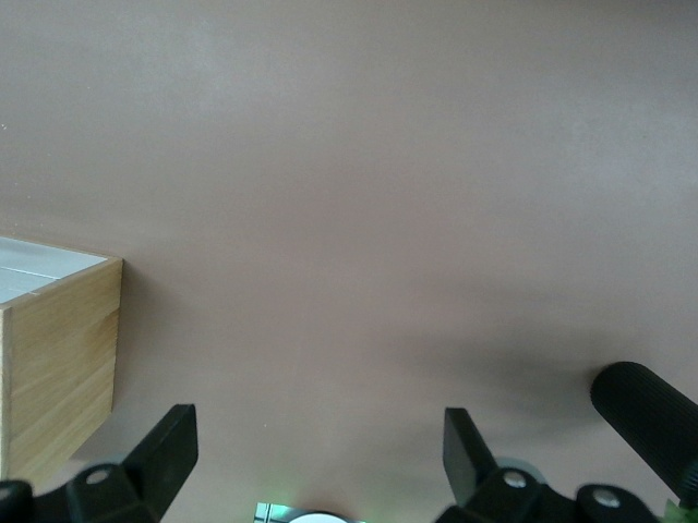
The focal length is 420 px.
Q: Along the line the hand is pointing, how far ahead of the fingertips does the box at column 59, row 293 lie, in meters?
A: About 0.30 m
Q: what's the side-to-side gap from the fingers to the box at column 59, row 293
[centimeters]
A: 31 cm to the left
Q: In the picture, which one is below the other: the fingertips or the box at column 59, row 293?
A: The fingertips
